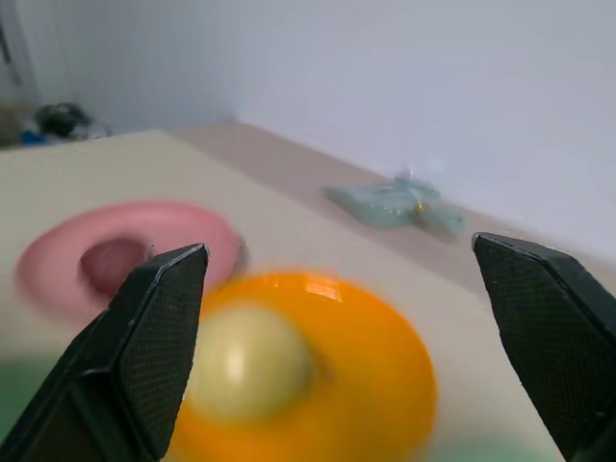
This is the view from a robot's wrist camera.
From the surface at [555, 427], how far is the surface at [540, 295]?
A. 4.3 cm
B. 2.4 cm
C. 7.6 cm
B

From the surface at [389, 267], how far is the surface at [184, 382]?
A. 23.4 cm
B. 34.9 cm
B

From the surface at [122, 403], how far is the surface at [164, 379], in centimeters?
1.3 cm

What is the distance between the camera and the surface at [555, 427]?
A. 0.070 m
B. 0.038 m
A

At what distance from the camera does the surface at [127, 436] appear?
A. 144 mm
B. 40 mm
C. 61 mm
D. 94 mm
C

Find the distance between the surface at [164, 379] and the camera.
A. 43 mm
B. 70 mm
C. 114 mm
B

